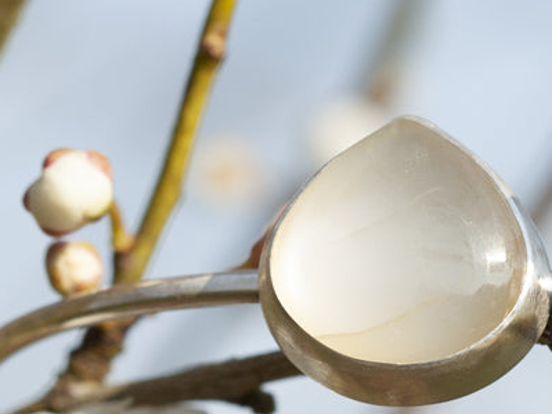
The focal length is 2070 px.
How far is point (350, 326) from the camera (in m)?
0.122
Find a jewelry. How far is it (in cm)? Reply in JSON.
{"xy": [435, 305], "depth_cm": 12.3}
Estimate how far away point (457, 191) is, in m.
0.124
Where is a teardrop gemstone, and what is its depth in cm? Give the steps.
Location: (400, 249)
Opposite edges: (273, 285), (516, 219)
Apparent size = √((516 - 273)² + (285 - 219)²) = 252 px
True size ≈ 1.5 cm
Distance = focal length · true size / apparent size = 2070 · 1.5 / 252 = 12.3 cm
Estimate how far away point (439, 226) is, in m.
0.124
